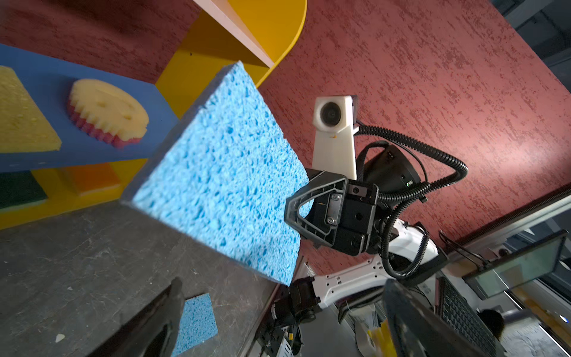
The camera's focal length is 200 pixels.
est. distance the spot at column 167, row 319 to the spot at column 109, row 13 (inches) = 25.2
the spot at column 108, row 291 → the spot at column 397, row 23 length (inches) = 37.8
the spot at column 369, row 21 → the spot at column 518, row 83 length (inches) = 18.0
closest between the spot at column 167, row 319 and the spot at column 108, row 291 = spot at column 167, row 319
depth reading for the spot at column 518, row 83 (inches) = 22.3
